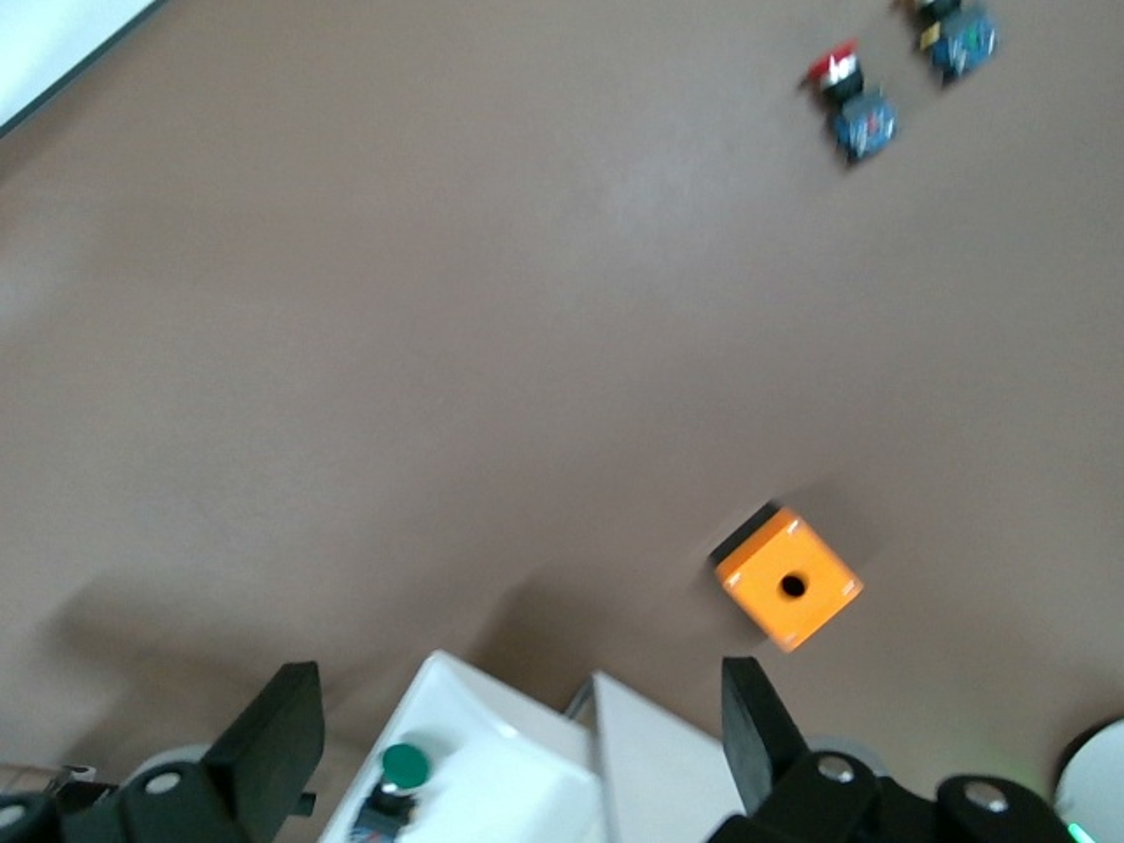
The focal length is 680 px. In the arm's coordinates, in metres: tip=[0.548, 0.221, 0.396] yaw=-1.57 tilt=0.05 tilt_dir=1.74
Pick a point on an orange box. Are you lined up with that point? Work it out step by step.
Orange box: pixel (775, 566)
Spot straight below the gripper: (570, 437)
Gap right in the picture ≈ 0.154 m
Gap up in the picture ≈ -0.090 m
Picture right, in the arm's axes = (cos(yaw), sin(yaw)) = (cos(-1.57), sin(-1.57)) = (0.001, -1.000)
Picture up, in the arm's axes = (-sin(yaw), cos(yaw)) = (1.000, 0.001)
Move = gap right * picture right + gap up * picture up = 0.154 * (0.001, -1.000) + (-0.090) * (1.000, 0.001) = (-0.090, -0.154) m
Goal = tip + move = (0.548, 0.221) + (-0.090, -0.154) = (0.458, 0.067) m
Distance to move = sqrt((-0.090)^2 + (-0.154)^2) = 0.178 m
Lined up (within 0.02 m)? 0.178 >= 0.02, so no
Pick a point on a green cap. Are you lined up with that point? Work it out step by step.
Green cap: pixel (404, 763)
Spot straight below the gripper: (570, 437)
Gap right in the picture ≈ -0.119 m
Gap up in the picture ≈ -0.222 m
Picture right, in the arm's axes = (cos(yaw), sin(yaw)) = (cos(-1.57), sin(-1.57)) = (0.001, -1.000)
Picture up, in the arm's axes = (-sin(yaw), cos(yaw)) = (1.000, 0.001)
Move = gap right * picture right + gap up * picture up = -0.119 * (0.001, -1.000) + (-0.222) * (1.000, 0.001) = (-0.222, 0.119) m
Goal = tip + move = (0.548, 0.221) + (-0.222, 0.119) = (0.326, 0.340) m
Distance to move = sqrt((-0.222)^2 + 0.119^2) = 0.252 m
Lined up (within 0.02 m)? 0.252 >= 0.02, so no
